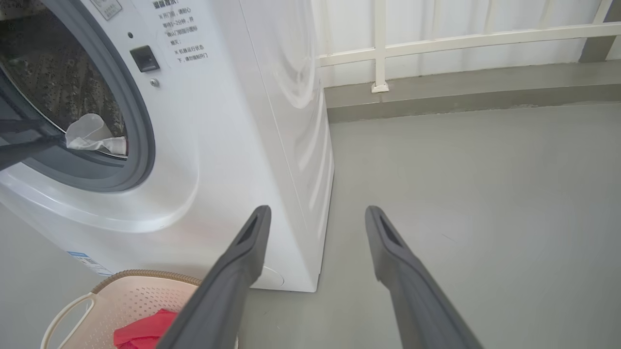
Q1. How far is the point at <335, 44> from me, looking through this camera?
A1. Looks like 101.8 cm.

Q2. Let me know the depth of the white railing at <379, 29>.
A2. Depth: 91.0 cm.

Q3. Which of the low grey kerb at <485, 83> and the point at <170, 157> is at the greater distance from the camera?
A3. The low grey kerb at <485, 83>.

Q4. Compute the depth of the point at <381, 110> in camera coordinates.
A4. About 99.8 cm.

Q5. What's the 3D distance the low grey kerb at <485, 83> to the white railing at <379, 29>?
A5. About 48.3 cm.

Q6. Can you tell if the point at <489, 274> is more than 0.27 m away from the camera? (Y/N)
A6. Y

